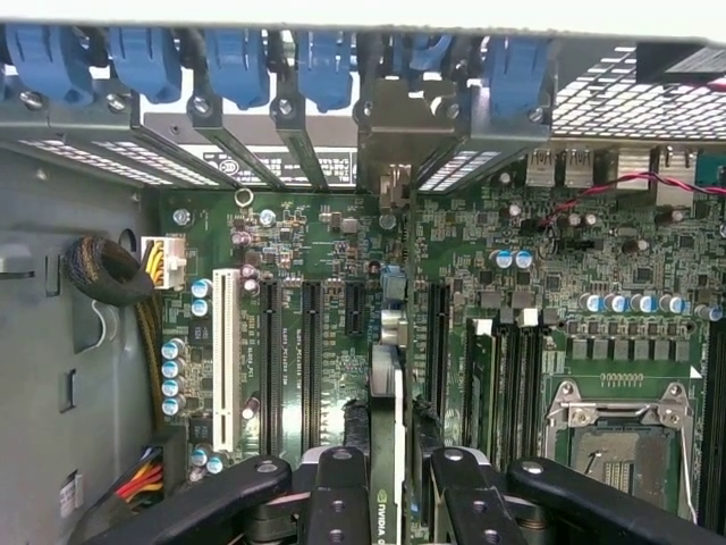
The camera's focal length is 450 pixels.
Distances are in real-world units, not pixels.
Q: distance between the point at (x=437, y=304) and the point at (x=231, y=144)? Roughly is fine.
Approximately 0.13 m.
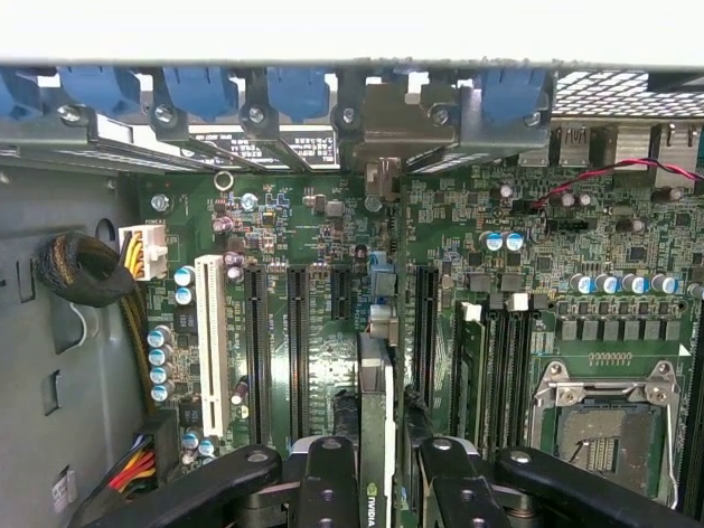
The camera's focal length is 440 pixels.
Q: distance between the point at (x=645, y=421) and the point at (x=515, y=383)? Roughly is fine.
Approximately 0.07 m.
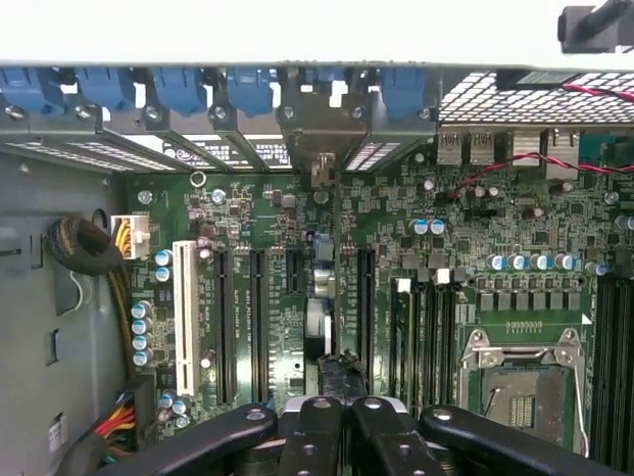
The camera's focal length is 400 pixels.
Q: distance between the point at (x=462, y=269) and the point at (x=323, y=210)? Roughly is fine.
Approximately 0.08 m.
